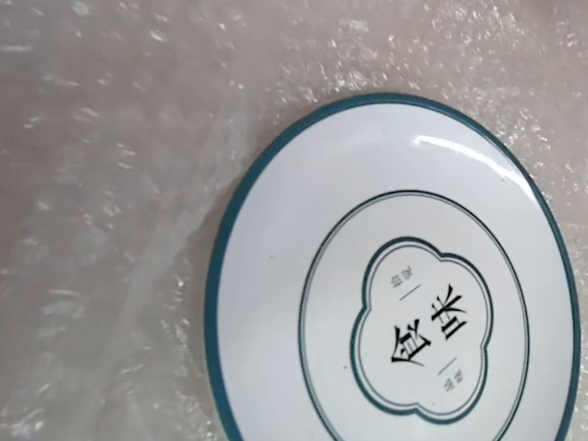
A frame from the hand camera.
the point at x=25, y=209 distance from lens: 223 millimeters
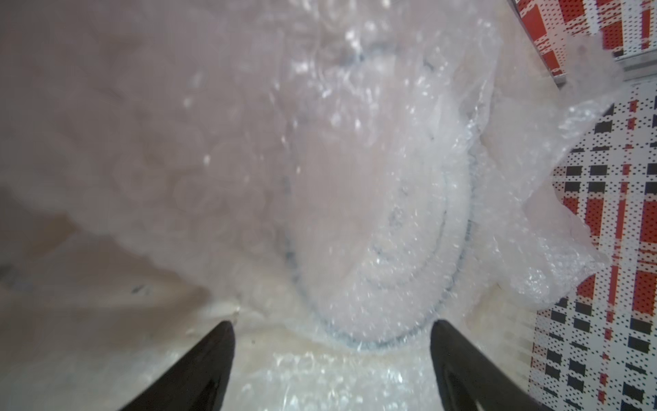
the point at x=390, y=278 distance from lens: 176 millimeters
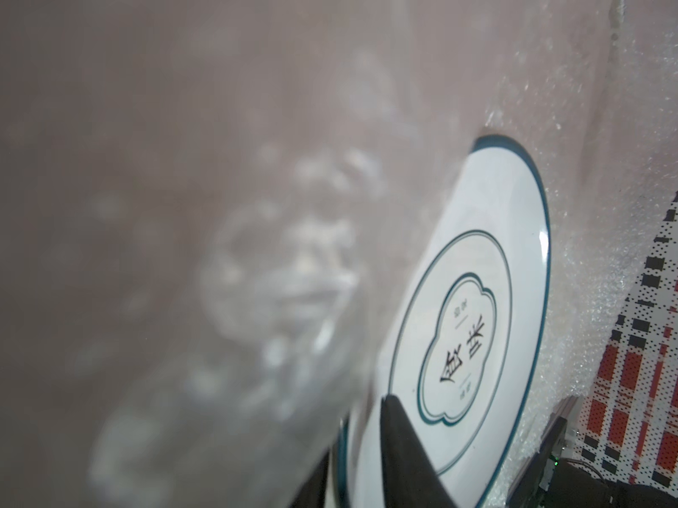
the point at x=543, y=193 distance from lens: 180 millimeters
